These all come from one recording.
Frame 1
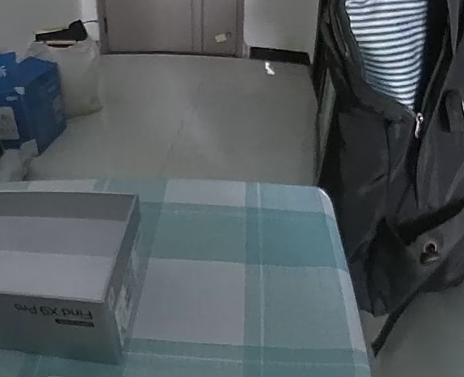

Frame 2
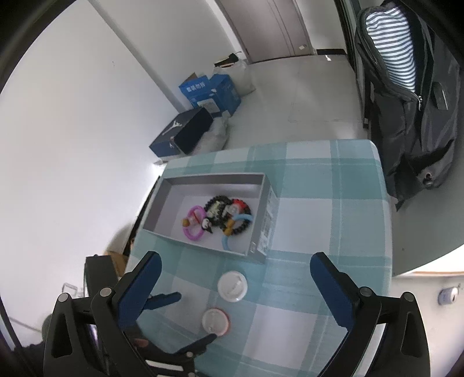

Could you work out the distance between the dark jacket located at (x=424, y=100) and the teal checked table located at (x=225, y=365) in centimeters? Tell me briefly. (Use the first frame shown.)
About 29.6 cm.

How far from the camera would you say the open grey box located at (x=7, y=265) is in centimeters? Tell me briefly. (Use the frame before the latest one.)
Roughly 28.8 cm from the viewpoint.

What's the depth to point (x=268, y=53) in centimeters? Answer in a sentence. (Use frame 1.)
The camera is 230.2 cm from point (x=268, y=53).

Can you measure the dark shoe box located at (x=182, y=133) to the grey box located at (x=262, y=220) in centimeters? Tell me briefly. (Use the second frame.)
Somewhere around 84.5 cm.

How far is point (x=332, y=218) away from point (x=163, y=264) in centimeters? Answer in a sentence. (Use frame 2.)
I get 27.4 cm.

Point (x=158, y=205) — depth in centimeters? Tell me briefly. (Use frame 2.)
About 27.8 cm from the camera.

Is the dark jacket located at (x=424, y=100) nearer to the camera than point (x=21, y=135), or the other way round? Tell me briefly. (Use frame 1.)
Closer: the dark jacket located at (x=424, y=100)

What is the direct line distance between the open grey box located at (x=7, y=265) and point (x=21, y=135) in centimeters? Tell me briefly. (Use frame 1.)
Roughly 110.8 cm.

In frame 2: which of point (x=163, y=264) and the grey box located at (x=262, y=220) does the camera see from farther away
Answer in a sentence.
Point (x=163, y=264) sits farther back.

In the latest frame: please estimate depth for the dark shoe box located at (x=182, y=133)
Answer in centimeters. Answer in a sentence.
The dark shoe box located at (x=182, y=133) sits about 88.2 cm away.

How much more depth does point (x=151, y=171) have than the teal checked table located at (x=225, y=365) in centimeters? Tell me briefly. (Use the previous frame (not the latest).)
98.8 cm farther.

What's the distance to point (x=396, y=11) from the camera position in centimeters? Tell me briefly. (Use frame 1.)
Roughly 32.4 cm from the viewpoint.

